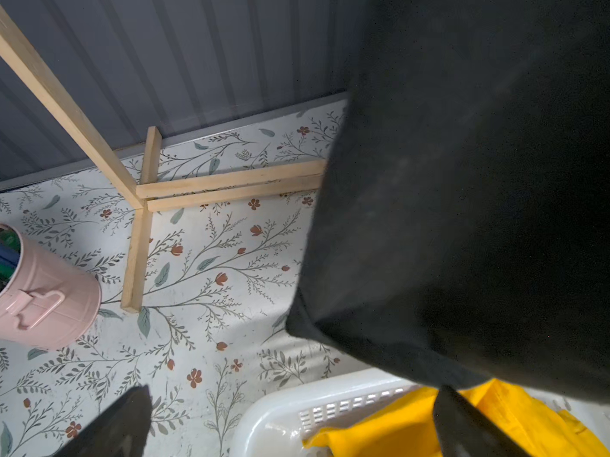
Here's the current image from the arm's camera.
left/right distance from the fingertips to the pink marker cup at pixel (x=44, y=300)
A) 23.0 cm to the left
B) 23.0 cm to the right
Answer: A)
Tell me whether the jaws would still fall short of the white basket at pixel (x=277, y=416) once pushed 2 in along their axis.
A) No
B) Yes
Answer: B)
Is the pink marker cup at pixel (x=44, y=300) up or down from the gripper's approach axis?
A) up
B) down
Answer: B)
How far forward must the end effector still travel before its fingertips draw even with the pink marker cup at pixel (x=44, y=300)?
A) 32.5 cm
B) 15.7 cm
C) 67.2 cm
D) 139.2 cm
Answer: B)
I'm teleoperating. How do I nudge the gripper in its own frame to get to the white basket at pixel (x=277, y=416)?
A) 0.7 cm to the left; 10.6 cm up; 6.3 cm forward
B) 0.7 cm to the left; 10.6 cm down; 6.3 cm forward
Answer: B)
